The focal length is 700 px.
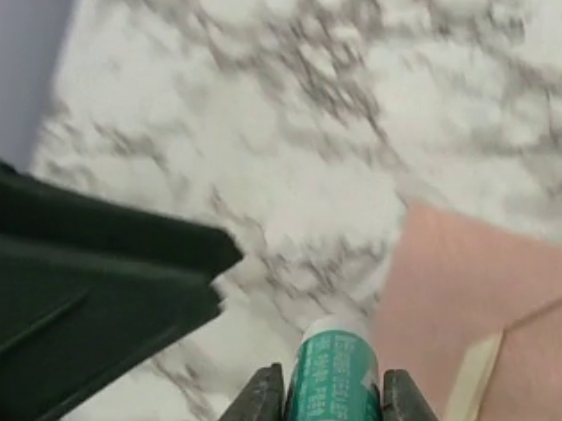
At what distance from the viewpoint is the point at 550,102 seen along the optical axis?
1.070 feet

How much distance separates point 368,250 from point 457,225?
0.187 feet

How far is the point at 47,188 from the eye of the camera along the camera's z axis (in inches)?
9.33

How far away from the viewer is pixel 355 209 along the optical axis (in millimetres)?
396

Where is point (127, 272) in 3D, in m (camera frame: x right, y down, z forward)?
(-0.039, 0.016, 0.188)

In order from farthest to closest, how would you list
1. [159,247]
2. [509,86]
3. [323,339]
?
[509,86] → [159,247] → [323,339]

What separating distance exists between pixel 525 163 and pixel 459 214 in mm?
42

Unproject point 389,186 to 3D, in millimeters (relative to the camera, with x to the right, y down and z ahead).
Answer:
(60, -13, 382)

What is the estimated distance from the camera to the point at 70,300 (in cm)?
18.9

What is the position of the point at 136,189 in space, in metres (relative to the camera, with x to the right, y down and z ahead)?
(-0.106, -0.014, 0.544)

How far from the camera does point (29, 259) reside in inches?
7.33

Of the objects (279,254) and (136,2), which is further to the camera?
(136,2)

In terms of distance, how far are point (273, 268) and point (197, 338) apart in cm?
8.1

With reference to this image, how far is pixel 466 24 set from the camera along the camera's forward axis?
14.46 inches

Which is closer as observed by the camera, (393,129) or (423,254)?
(423,254)

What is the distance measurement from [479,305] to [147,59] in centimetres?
34.2

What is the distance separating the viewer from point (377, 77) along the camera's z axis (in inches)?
15.83

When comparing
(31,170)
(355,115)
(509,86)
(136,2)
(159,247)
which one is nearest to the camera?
(159,247)

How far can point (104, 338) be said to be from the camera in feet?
0.627

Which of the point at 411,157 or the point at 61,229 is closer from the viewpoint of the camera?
the point at 61,229

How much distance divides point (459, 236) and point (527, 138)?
0.189ft

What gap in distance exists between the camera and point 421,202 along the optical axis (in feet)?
1.198

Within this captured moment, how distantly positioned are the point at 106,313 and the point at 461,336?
0.199 metres
